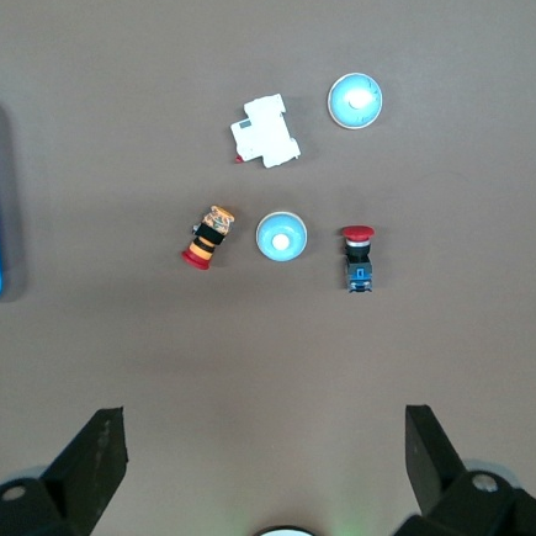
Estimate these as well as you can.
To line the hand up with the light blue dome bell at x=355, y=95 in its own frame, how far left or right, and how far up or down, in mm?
It's 81 mm to the right and 180 mm up in the gripper's frame.
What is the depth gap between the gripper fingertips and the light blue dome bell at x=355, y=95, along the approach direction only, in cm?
39.4 cm in the pointing direction.
